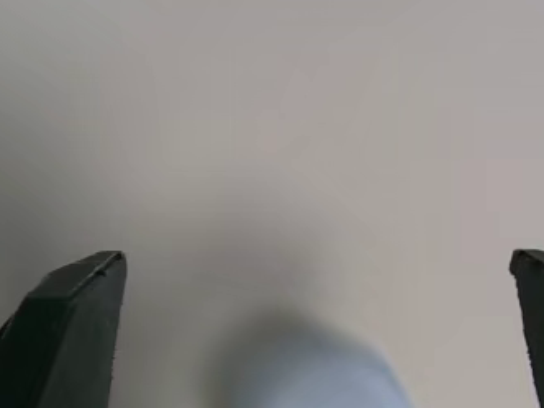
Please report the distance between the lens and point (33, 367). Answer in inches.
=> Point (33, 367) sits about 3 inches away.
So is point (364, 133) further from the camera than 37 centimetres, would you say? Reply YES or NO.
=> NO
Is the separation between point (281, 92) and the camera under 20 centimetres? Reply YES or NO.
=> NO
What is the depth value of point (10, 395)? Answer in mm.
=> It's about 80 millimetres away.
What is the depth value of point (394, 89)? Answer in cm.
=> I'd say 27 centimetres.
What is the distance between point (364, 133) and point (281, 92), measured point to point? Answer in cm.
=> Around 4 centimetres, point to point.
